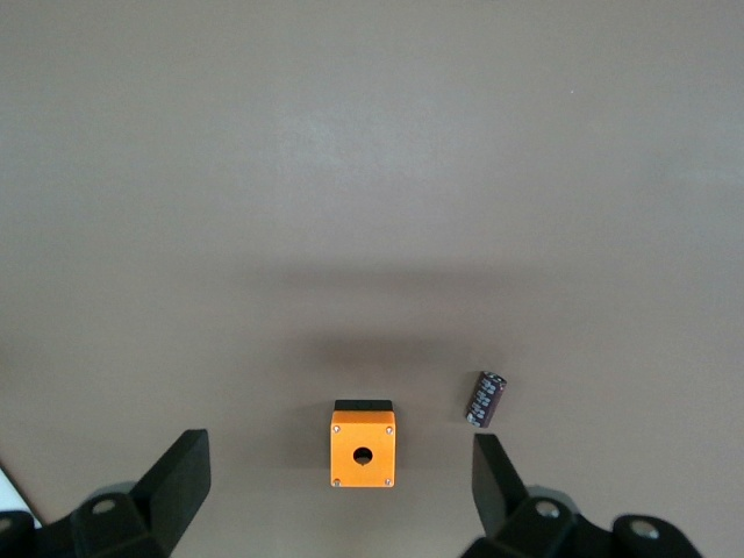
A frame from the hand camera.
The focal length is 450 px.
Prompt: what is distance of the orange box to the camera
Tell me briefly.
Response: About 50.0 centimetres.

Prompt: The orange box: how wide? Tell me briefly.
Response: 7.1 centimetres, roughly.

